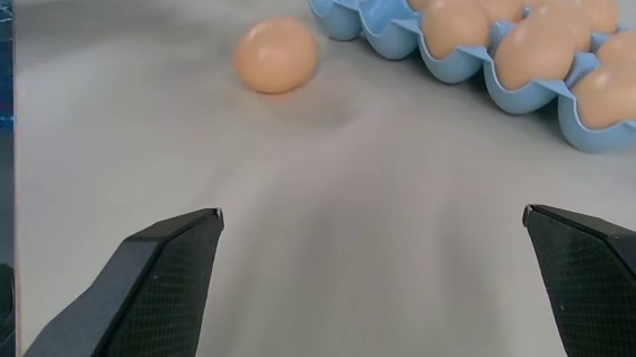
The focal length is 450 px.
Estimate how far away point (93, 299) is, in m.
0.062
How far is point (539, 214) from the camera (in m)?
0.099
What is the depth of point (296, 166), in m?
0.208
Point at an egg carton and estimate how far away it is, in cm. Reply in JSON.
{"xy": [377, 19], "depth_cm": 30.2}
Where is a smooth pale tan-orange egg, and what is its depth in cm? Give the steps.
Location: (276, 53)
Edge pixels: (235, 56), (317, 56)
Size in the image = 317 - 235 = 82 px
Real size ~ 4.5 cm
Distance = focal length * real size / size in the image = 450 * 4.5 / 82 = 24.7 cm
